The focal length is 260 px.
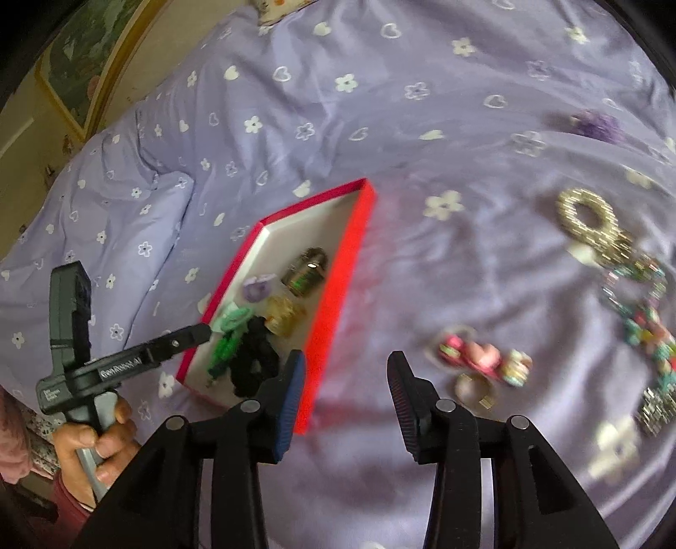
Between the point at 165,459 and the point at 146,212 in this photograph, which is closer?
the point at 165,459

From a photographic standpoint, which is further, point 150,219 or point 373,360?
point 150,219

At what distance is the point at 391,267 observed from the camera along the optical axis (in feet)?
0.755

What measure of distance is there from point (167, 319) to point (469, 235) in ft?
1.721

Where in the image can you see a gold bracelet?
(587, 216)

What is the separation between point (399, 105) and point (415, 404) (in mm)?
477

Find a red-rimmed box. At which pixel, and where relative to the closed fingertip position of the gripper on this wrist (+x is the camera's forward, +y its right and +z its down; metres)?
(338, 292), offset (0.093, -0.005, -0.035)

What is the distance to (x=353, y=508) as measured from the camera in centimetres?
11.0

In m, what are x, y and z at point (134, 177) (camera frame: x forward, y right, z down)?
(0.667, -0.782, -0.420)

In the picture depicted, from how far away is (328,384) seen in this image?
188 millimetres

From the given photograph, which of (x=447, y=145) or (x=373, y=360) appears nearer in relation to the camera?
(x=373, y=360)

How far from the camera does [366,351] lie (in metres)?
0.190

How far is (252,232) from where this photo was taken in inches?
15.78

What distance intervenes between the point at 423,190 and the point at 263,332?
22.5 centimetres

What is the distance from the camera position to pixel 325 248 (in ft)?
0.985

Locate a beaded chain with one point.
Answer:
(642, 317)

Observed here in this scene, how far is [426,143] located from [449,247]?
190mm

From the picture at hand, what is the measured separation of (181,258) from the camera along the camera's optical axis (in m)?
0.567

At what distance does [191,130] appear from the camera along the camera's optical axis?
0.536 m

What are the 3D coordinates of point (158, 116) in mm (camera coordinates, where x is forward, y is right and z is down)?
(519, -577, -541)
